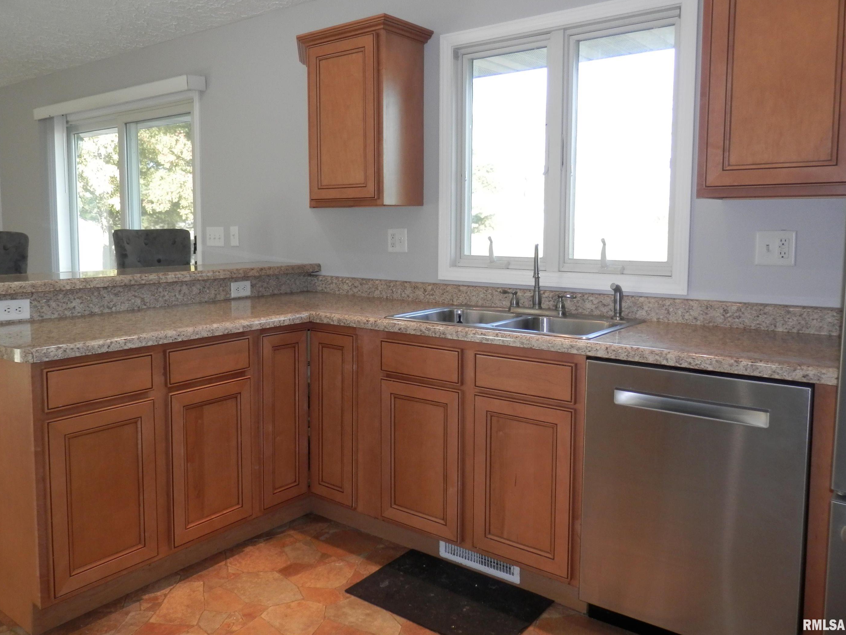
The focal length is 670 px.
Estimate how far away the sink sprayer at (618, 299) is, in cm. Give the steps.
Endpoints: (616, 283), (619, 320)
Physical span: about 13.9 cm
Span in pixels = sqrt((619 - 616)^2 + (320 - 283)^2) = 37 px
Distance from the camera = focal length * physical span / span in pixels = 670 * 13.9 / 37 = 251.7 cm
